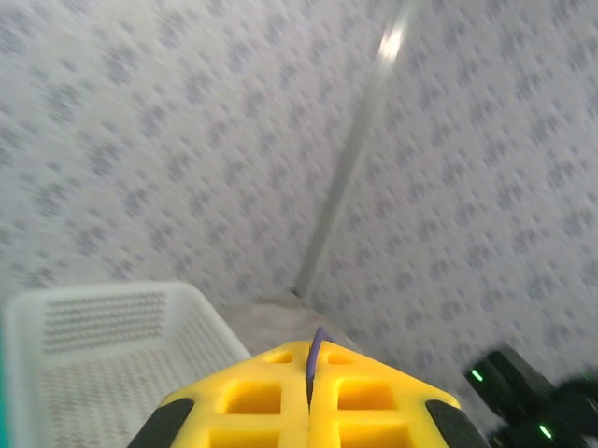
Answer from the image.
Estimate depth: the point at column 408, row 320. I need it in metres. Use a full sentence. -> The camera sees the point at column 408, row 320 at a depth of 0.819 m.
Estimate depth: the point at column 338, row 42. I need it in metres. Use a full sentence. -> The camera sees the point at column 338, row 42 at a depth of 0.731 m.
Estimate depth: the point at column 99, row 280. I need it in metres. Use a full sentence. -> The camera sees the point at column 99, row 280 at a depth of 0.588 m.
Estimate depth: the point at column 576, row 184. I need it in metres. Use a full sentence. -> The camera sees the point at column 576, row 184 at a depth of 0.620 m.
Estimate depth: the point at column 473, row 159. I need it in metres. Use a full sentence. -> The camera sees the point at column 473, row 159 at a depth of 0.727 m.
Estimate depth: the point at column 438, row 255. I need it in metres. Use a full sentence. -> The camera sees the point at column 438, row 255 at a depth of 0.775 m.
